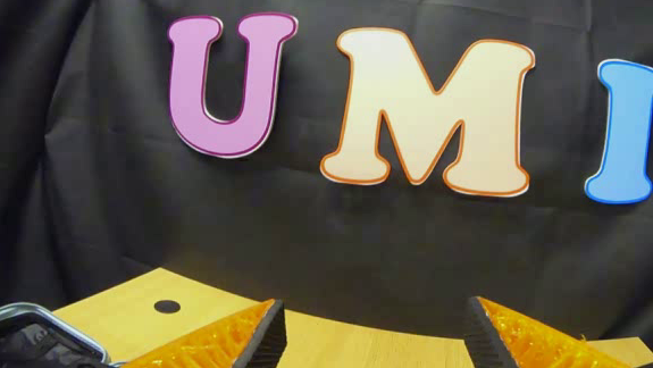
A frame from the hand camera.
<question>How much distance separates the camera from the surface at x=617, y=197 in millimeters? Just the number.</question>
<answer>557</answer>
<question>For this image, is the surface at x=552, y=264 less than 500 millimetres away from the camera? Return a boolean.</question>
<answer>False</answer>
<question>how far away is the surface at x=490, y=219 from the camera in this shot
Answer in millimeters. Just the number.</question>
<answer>641</answer>
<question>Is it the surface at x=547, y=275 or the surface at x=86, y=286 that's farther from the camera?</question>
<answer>surface at x=86, y=286</answer>
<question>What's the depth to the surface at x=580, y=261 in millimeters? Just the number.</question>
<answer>602</answer>
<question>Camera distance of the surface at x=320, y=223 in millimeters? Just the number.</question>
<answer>728</answer>
